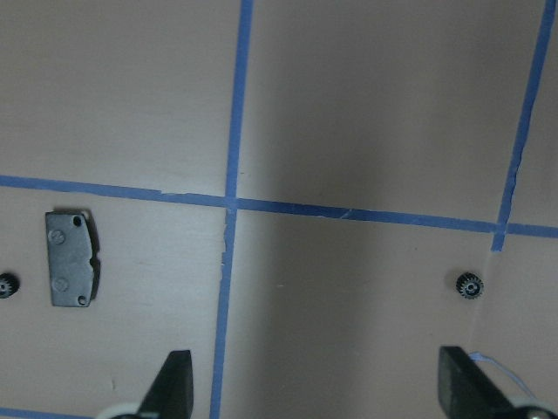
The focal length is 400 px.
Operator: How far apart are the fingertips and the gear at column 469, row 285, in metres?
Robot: Around 0.262 metres.
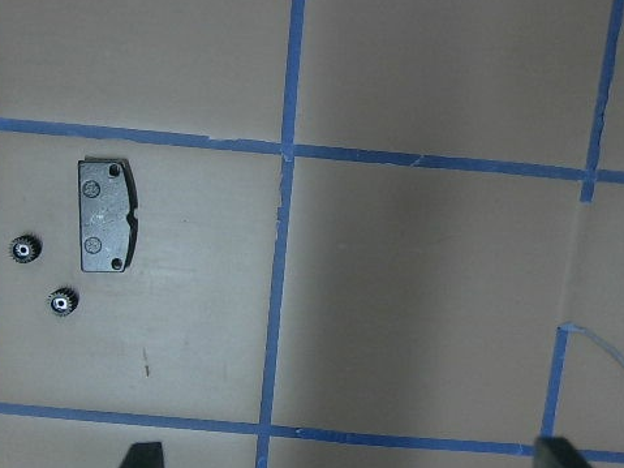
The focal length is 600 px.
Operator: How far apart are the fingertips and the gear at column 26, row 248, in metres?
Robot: Around 0.401 metres.
